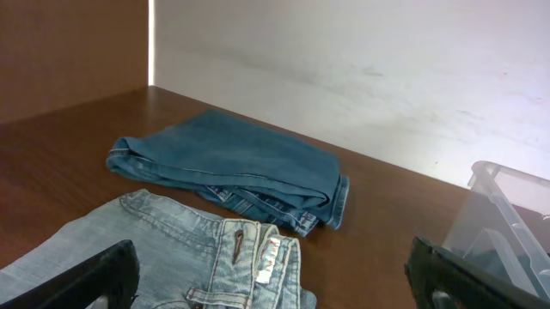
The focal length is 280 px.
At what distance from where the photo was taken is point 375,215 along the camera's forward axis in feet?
1.406

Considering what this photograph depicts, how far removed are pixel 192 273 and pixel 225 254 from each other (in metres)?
0.033

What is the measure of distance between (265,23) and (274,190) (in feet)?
1.286

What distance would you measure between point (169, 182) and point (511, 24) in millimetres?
581

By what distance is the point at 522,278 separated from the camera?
0.208m

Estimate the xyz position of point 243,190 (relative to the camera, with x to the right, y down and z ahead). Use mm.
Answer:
(-40, 44, 348)

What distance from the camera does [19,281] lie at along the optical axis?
217 millimetres

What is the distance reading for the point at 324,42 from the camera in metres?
0.552

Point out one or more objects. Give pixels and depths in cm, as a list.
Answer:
- container (507, 210): 25.1 cm

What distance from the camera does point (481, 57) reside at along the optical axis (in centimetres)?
47.7

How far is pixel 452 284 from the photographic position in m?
0.073

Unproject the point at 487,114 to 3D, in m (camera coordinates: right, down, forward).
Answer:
(0.390, -0.075, 0.508)

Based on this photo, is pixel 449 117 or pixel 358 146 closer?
pixel 449 117

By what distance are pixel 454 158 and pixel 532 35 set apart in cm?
23.5

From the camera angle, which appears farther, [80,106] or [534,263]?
[80,106]

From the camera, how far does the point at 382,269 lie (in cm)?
33.5

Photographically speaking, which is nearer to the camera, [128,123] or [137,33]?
[128,123]

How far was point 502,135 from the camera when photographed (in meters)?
0.514
